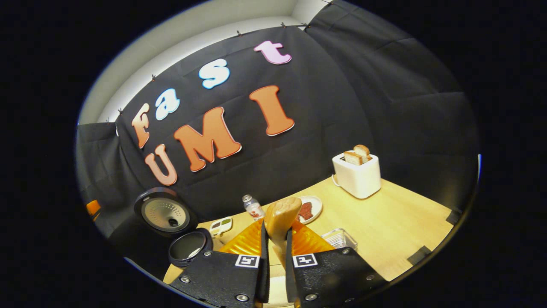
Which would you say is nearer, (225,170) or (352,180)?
(352,180)

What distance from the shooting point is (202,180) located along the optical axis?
74.4 cm

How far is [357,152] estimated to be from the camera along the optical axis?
46.2 cm

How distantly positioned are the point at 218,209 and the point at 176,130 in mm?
634

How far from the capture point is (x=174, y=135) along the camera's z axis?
26.26 inches

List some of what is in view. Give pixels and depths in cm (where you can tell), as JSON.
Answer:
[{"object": "table", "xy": [397, 226]}, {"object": "rice cooker", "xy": [186, 246], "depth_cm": 32.7}, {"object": "clear tray", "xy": [340, 238]}, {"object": "spoon", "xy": [281, 216], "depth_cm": 9.4}, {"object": "toaster", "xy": [358, 174], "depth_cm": 40.4}]

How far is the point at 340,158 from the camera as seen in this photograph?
22.20 inches

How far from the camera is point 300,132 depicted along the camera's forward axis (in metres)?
0.744

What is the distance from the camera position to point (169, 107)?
63.2cm

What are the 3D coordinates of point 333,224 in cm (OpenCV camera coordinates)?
(20.4, 26.8, 39.5)

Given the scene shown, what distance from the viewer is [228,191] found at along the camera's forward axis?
2.539 ft

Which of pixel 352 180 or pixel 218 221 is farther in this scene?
pixel 218 221

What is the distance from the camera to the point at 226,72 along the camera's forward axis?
633mm

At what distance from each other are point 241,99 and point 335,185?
2.375 ft

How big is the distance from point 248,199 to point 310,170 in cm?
42.9

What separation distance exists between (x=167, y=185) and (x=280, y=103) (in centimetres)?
98.7

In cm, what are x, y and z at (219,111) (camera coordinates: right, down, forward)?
(-30.3, -28.1, 67.5)

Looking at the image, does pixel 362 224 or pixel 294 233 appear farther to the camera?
pixel 362 224
